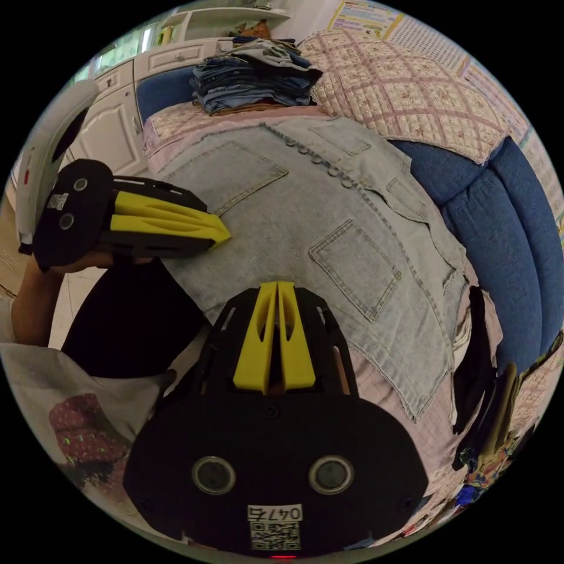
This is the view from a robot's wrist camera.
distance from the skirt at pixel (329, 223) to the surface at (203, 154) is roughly 0.535 m
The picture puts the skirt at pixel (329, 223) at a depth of 0.444 m.
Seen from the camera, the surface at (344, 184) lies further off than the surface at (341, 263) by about 0.121 m.
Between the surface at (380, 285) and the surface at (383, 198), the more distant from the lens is the surface at (383, 198).
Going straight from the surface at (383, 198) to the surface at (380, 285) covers 0.424 m.
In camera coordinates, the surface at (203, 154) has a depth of 0.456 m.
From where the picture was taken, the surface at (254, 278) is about 0.353 m away.
